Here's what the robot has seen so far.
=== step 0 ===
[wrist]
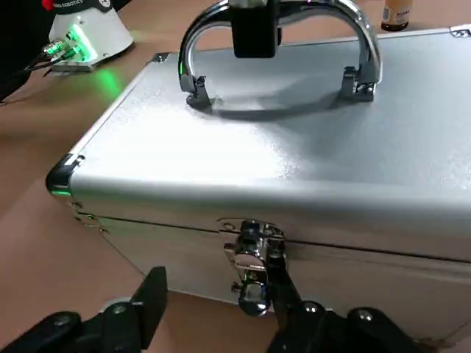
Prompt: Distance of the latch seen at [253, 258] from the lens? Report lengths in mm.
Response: 135

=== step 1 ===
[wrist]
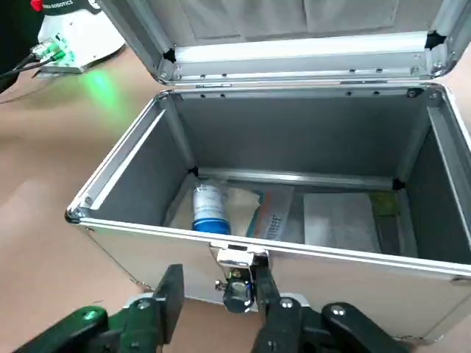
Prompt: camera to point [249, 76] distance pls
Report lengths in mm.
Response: 263

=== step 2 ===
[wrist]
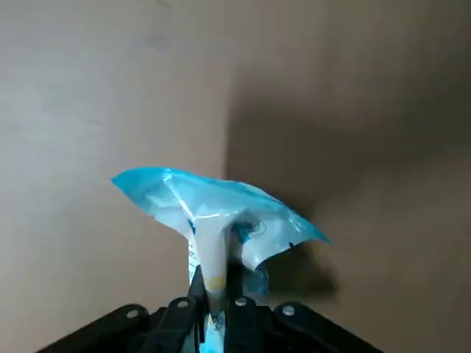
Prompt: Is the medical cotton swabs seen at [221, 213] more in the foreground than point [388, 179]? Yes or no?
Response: yes

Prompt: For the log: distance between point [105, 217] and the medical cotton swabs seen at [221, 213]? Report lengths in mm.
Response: 109

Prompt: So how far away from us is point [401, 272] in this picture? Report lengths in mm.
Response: 209

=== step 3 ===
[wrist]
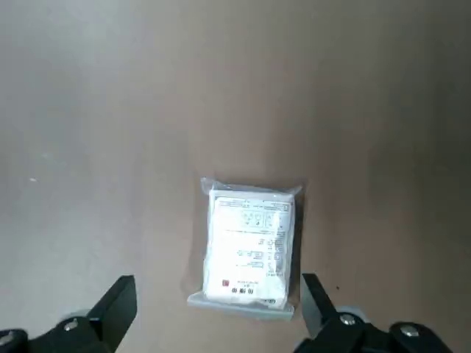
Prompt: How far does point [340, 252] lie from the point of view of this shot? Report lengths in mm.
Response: 266

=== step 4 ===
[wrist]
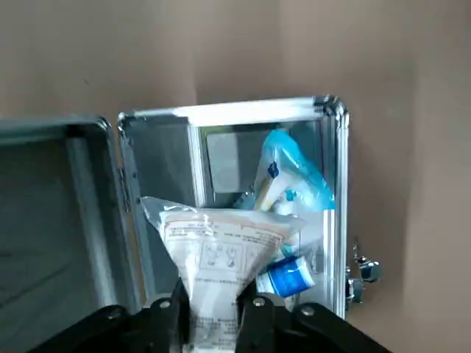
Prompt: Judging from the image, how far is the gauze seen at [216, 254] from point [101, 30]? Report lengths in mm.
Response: 320

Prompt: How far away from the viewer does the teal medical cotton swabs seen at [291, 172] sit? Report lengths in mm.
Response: 216

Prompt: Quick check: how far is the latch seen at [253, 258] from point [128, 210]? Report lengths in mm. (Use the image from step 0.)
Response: 74

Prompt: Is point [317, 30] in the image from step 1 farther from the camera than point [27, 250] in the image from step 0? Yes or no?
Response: no

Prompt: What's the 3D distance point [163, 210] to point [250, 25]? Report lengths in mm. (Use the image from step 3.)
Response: 196

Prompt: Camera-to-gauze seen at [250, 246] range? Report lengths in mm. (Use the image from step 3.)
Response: 256

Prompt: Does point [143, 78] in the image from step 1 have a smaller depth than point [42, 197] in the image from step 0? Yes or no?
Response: no

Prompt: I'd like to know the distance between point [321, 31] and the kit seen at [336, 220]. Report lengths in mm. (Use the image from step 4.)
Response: 182

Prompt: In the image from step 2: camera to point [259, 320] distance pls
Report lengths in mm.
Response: 99

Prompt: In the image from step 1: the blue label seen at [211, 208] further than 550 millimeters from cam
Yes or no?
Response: no

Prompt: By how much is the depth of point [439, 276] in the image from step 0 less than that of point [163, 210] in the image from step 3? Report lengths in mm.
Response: 140

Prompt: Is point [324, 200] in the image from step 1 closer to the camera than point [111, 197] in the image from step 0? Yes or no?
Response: no

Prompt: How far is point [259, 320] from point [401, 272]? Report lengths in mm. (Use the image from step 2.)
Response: 160

